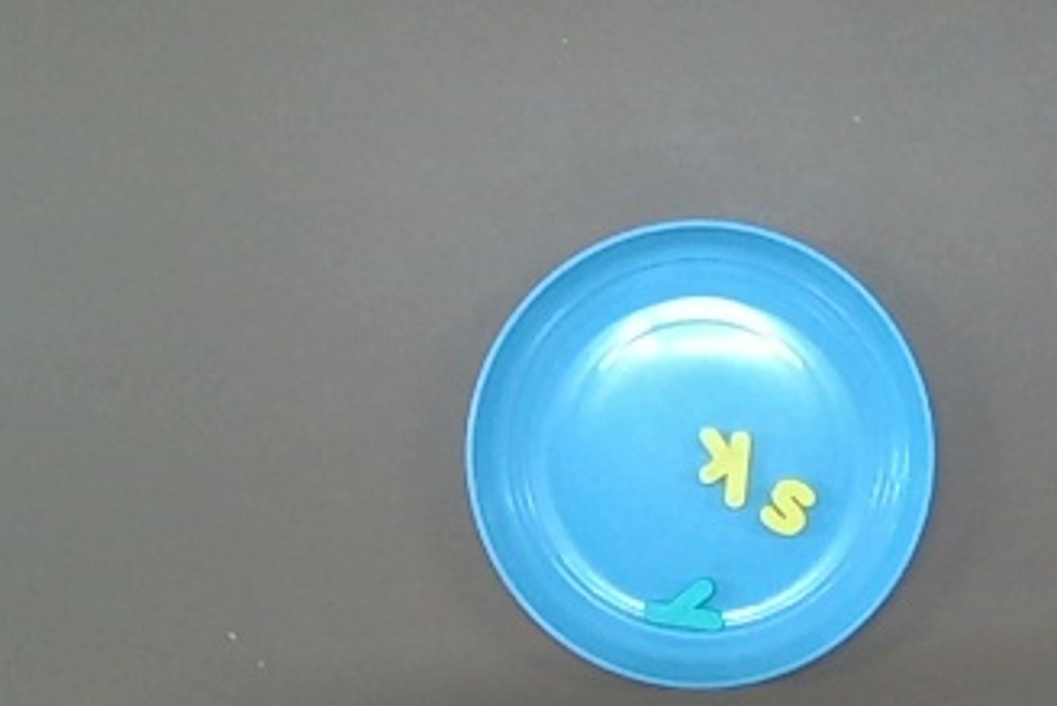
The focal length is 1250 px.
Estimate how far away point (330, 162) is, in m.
0.548
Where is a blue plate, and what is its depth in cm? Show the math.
Pixel: (700, 420)
Edge pixels: (468, 454), (932, 454)
Size in pixels = 932 - 468 = 464 px
Actual size ~ 19.6 cm
Depth = focal length * actual size / size in pixels = 1250 * 19.6 / 464 = 52.8 cm
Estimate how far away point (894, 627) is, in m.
0.552
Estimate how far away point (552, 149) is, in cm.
54.5
